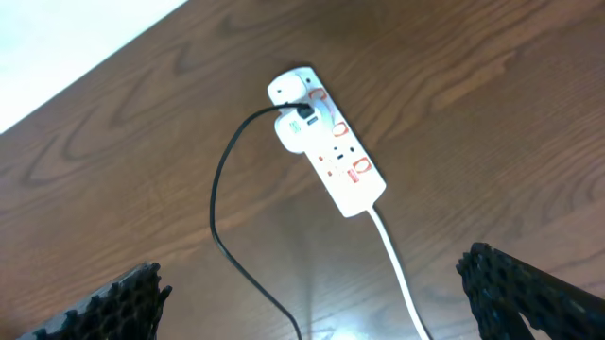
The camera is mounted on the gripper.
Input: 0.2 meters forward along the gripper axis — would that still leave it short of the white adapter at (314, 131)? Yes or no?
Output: Yes
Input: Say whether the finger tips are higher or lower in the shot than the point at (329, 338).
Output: Higher
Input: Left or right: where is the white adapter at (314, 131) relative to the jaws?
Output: right
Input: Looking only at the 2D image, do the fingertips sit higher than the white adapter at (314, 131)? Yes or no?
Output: No
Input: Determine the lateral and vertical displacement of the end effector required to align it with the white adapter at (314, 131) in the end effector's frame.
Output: Right by 0.015 meters / down by 0.041 meters
